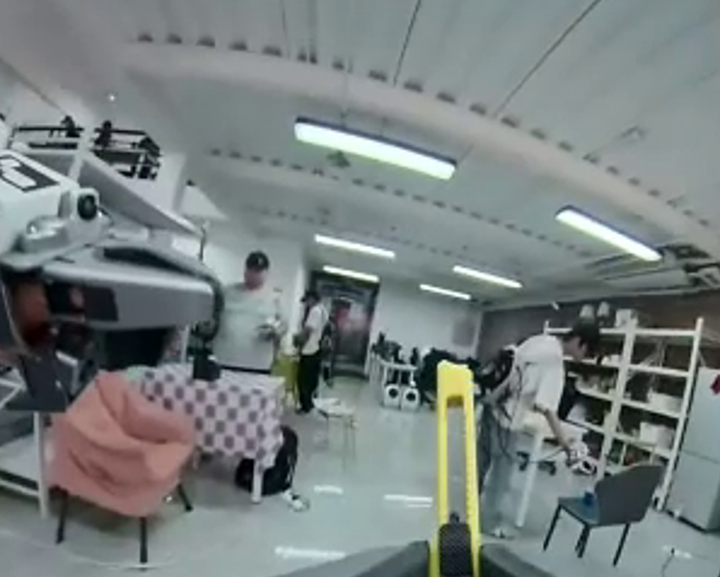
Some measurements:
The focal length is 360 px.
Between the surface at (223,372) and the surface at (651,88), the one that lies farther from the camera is the surface at (223,372).
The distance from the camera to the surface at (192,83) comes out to 323 centimeters.
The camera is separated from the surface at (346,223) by 618 centimeters.
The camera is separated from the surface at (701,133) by 184 centimeters.
